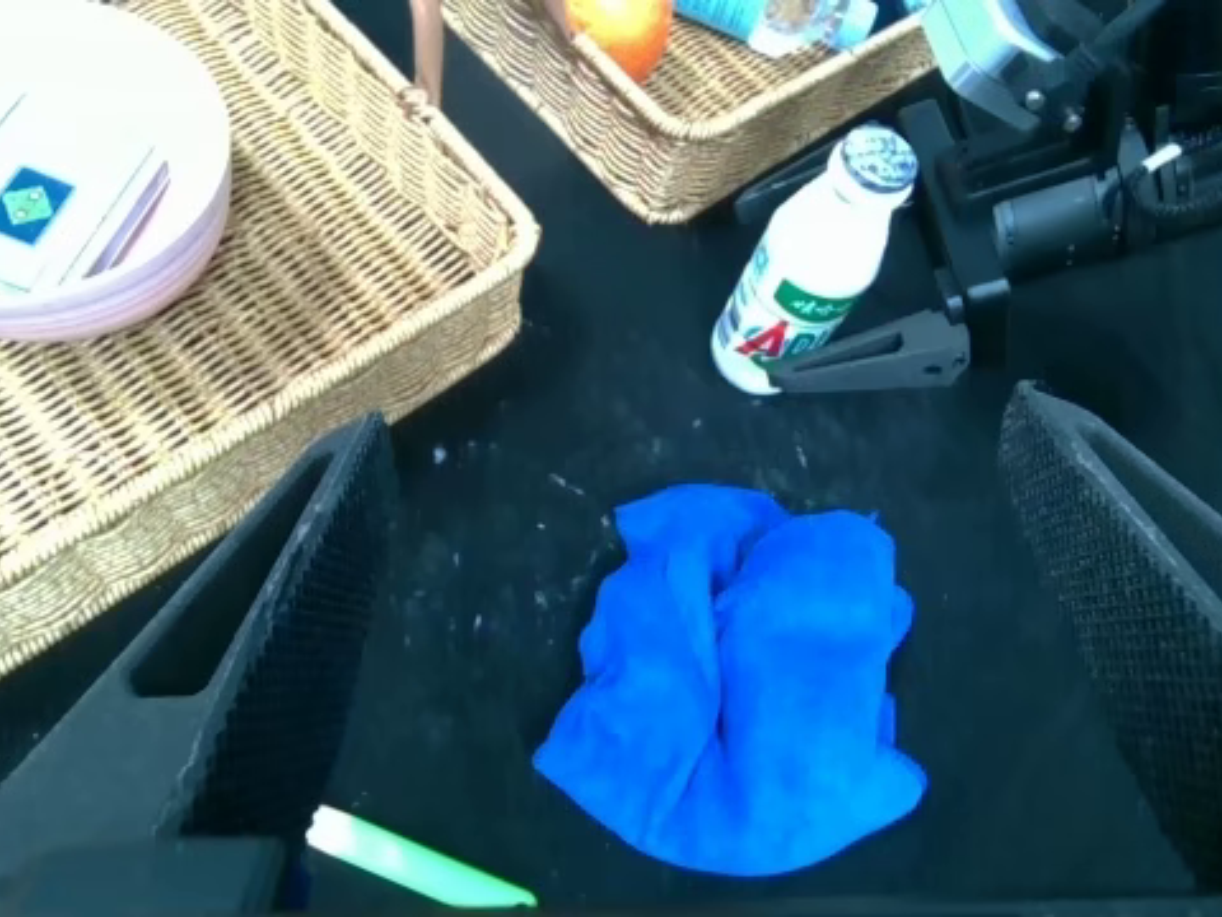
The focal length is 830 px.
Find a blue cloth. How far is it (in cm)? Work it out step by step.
Location: (724, 752)
Edge pixels: (697, 868), (816, 516)
Apparent size = √((816 - 697)² + (868 - 516)²) = 372 px
True size ≈ 14.5 cm
Depth = focal length · true size / apparent size = 830 · 14.5 / 372 = 32.4 cm
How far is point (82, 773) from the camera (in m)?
0.066
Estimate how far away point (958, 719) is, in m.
0.371
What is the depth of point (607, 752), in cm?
30.7
